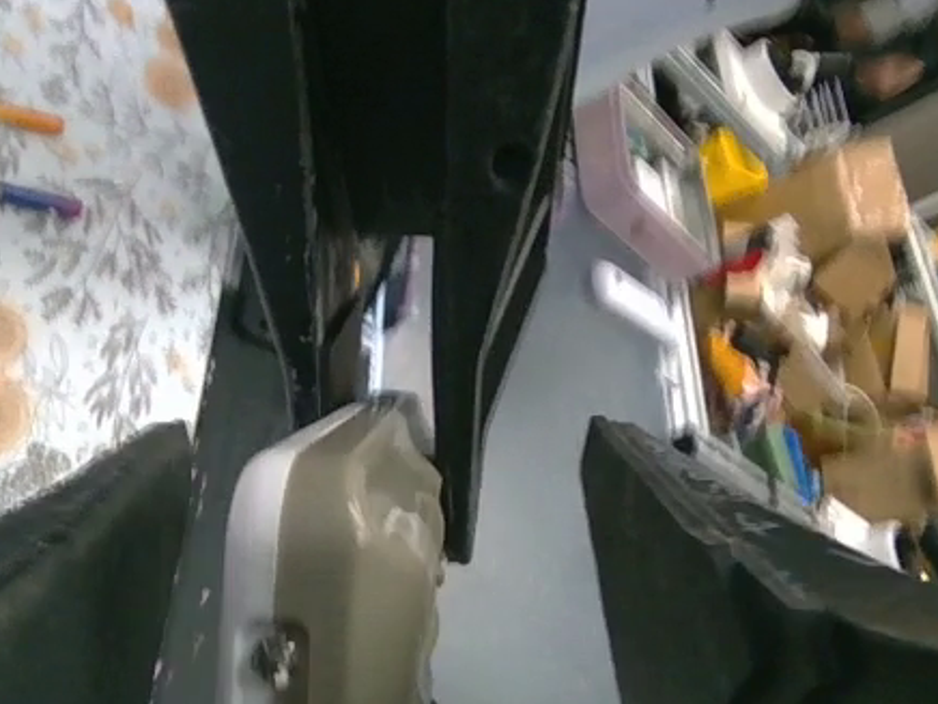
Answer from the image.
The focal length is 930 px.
Q1. how far from the purple battery at (x=16, y=196) are the gripper tips right now
A1. 39.3 centimeters

Q2. How far forward, along the gripper's axis, is the orange battery at (x=5, y=113) from the tips of the jaws?
A2. 31.9 centimeters

Q3. Can you confirm the orange battery at (x=5, y=113) lies to the right of the end effector? (Y/N)
A3. N

